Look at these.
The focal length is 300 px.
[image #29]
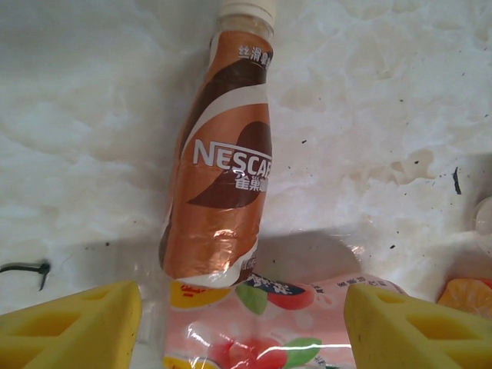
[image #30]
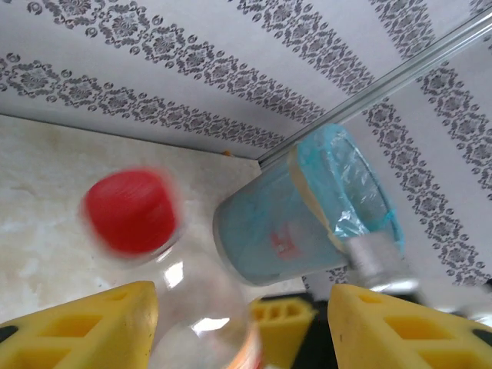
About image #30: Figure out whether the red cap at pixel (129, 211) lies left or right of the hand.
Left
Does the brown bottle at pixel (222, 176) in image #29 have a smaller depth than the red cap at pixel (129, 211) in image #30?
No
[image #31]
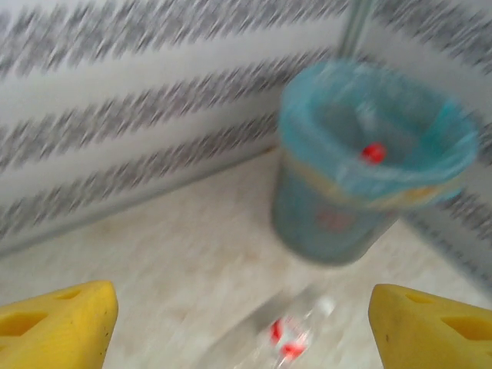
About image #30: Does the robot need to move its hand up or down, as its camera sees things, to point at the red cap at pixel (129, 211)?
Up
